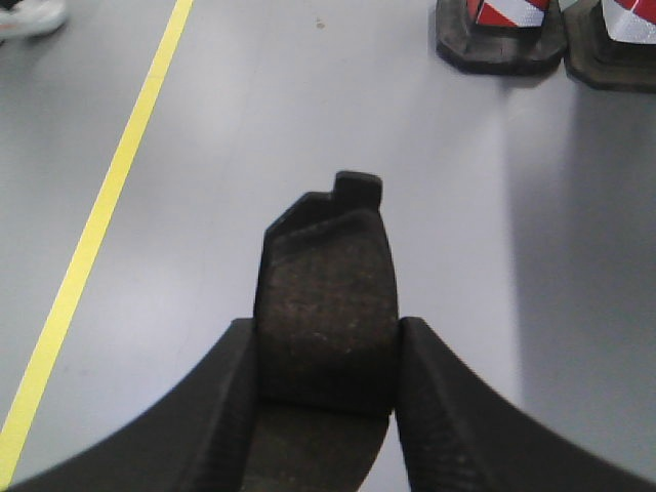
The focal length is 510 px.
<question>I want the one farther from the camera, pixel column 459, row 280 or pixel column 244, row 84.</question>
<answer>pixel column 244, row 84</answer>
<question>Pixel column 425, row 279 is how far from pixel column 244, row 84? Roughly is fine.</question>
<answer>around 31 inches</answer>
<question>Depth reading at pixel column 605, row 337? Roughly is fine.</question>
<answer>around 43 inches</answer>
